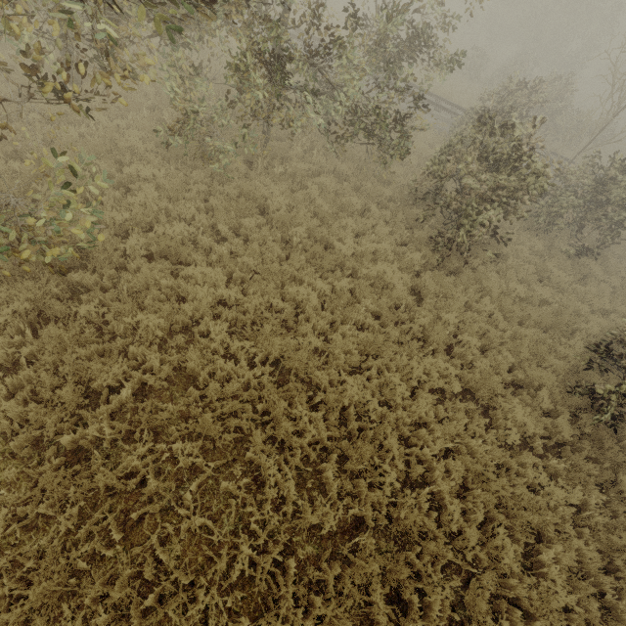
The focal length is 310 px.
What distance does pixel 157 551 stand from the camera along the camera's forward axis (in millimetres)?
3896

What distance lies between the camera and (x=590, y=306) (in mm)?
10406

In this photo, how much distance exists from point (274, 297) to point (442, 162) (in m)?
6.63

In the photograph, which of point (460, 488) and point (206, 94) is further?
point (206, 94)

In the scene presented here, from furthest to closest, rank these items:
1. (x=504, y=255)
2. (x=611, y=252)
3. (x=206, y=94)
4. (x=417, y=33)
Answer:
1. (x=611, y=252)
2. (x=504, y=255)
3. (x=417, y=33)
4. (x=206, y=94)

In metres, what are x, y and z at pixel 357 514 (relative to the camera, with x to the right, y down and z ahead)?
(0.71, 3.22, 4.99)

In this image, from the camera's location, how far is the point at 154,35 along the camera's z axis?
744 centimetres

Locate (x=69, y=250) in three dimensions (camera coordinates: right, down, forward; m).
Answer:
(-3.76, -0.96, 4.85)

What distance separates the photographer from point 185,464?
456 cm

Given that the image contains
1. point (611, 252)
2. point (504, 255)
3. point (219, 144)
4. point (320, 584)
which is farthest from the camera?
point (611, 252)

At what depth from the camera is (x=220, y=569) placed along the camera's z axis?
419 cm

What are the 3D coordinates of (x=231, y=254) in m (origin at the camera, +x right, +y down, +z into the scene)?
(-1.96, -1.40, 7.53)

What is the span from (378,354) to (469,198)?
5588 mm

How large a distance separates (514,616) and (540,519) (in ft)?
4.65

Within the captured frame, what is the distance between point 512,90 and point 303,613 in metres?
18.7

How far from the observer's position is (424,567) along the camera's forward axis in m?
4.75

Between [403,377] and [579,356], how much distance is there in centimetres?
489

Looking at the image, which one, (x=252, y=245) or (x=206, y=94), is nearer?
(x=252, y=245)

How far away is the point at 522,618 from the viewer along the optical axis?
4895 mm

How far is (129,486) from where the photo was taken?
14.2 feet

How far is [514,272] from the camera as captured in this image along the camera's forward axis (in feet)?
34.5
